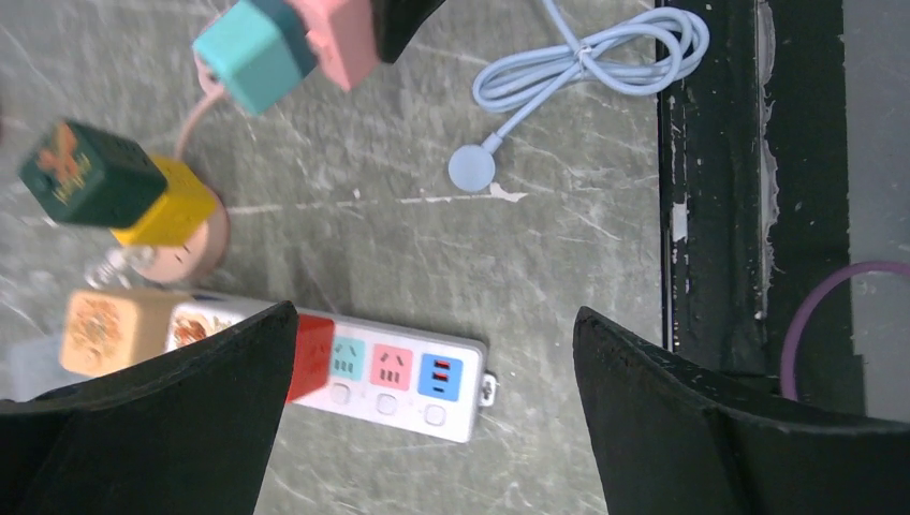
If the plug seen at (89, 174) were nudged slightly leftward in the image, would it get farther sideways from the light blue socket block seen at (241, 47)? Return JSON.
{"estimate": "yes"}
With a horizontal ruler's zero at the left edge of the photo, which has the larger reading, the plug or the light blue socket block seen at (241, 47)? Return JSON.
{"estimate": "the light blue socket block"}
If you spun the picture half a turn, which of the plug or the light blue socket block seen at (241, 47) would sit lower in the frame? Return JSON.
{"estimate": "the light blue socket block"}
